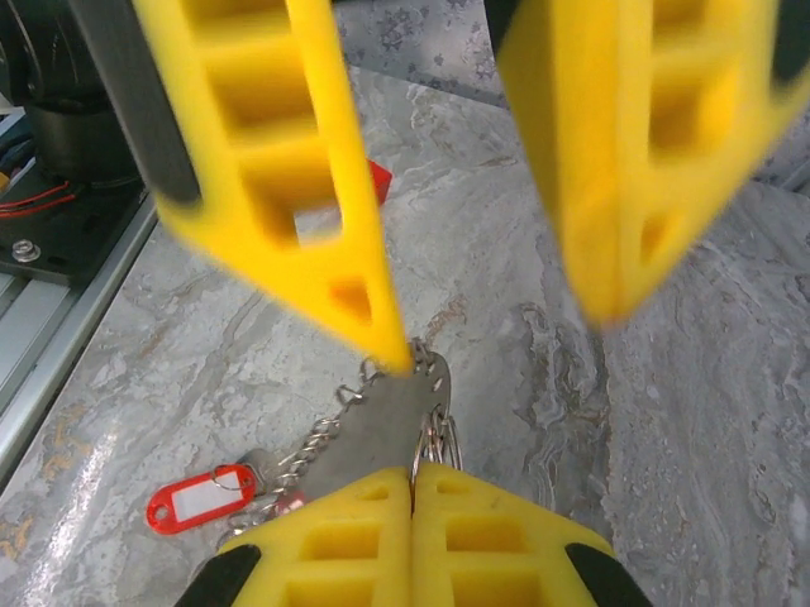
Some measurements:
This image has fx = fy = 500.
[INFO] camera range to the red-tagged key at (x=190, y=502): 231 millimetres
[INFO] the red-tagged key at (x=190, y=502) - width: 22 millimetres
